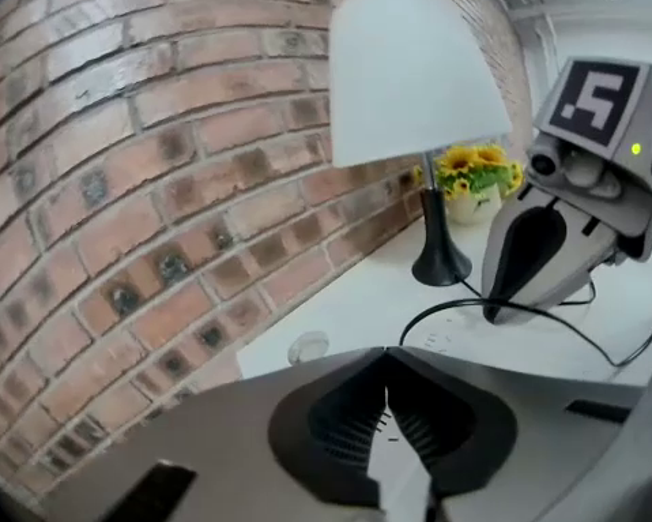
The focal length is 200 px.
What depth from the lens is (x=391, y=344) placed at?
0.725ft

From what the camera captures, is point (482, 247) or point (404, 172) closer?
point (482, 247)

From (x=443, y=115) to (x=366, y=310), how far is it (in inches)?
9.84

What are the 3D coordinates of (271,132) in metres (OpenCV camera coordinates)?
(-0.085, -0.178, 0.267)

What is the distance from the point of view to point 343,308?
0.308 meters

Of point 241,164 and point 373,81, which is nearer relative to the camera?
point 373,81

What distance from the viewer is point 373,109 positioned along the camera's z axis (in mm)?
136

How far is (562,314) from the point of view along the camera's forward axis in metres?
0.128

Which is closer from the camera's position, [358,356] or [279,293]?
[358,356]

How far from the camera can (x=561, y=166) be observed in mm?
64

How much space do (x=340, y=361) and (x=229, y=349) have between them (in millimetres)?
276

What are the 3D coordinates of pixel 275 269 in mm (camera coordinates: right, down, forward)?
(-77, 13, 323)

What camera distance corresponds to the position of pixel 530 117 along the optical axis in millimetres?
1398

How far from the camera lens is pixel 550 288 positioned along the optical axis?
7.7cm

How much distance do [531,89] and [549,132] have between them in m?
3.689

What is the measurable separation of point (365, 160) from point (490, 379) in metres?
0.165

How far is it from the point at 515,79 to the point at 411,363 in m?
2.384

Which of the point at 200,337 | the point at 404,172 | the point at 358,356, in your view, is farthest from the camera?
the point at 404,172

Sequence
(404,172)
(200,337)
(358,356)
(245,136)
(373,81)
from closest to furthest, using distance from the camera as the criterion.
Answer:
1. (358,356)
2. (373,81)
3. (245,136)
4. (200,337)
5. (404,172)

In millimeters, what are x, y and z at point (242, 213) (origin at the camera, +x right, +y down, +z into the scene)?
(-115, -63, 279)

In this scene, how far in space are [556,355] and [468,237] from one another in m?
0.269

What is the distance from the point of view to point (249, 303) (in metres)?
0.312

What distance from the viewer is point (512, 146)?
0.941m
